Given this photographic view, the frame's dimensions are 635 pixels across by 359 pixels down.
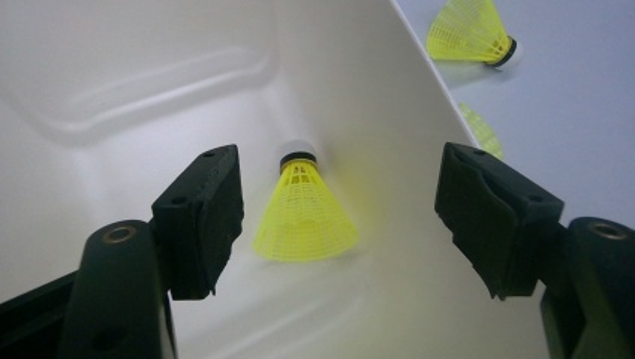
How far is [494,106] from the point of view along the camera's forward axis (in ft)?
0.973

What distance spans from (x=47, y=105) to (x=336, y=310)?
0.239 m

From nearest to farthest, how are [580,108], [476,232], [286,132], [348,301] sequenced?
1. [476,232]
2. [348,301]
3. [286,132]
4. [580,108]

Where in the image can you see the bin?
(387,129)

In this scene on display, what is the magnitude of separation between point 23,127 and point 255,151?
5.82 inches

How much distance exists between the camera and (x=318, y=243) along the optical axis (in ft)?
0.692

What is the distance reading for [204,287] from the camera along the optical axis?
78 mm

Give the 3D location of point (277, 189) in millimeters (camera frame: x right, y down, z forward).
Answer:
(-26, 6, 213)

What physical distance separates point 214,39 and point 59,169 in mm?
143

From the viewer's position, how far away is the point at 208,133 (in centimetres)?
24.2

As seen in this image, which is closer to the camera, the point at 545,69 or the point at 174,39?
the point at 174,39

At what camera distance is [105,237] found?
0.071 meters

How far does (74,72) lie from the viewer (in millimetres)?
216

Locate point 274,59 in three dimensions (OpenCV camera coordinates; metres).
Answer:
(-0.035, -0.100, 0.269)

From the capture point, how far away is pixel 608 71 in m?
0.331

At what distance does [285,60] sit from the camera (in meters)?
0.267

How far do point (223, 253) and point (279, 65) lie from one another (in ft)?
0.705

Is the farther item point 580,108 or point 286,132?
point 580,108
